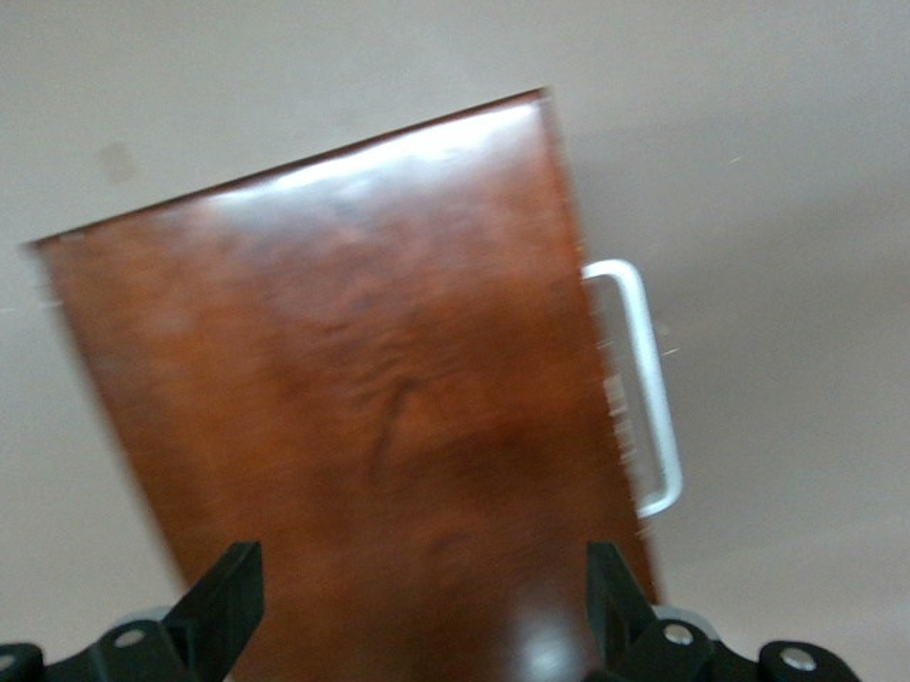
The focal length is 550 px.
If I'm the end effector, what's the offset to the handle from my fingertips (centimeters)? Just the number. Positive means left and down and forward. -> -14.7, -10.0, +31.4
